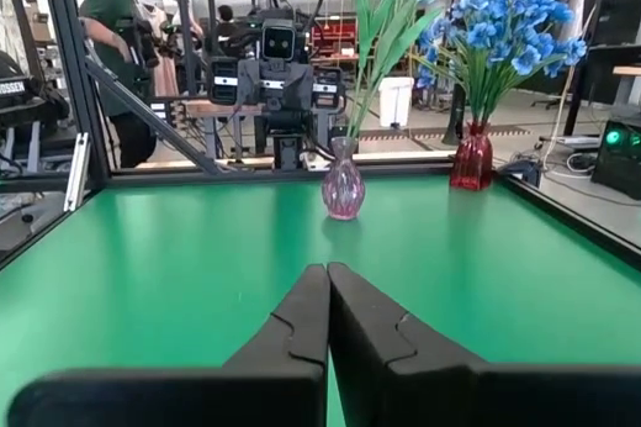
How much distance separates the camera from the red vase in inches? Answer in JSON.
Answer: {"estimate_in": 27}
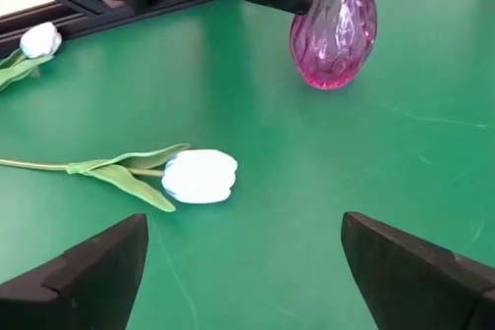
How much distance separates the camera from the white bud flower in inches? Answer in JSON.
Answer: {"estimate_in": 8}
